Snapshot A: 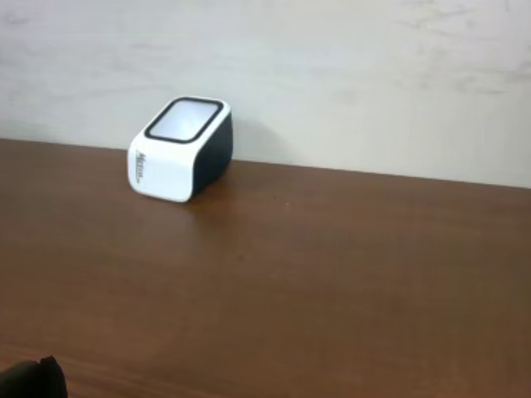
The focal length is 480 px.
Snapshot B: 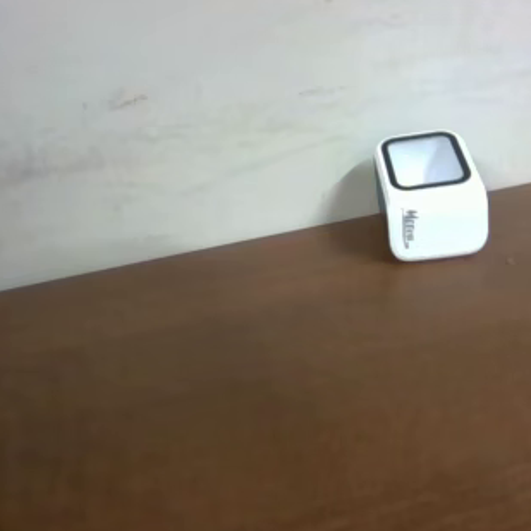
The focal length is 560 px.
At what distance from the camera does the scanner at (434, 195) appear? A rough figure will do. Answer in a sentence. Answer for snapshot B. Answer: That's 0.51 meters.
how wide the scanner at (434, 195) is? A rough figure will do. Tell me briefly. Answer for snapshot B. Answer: 0.09 meters or so.
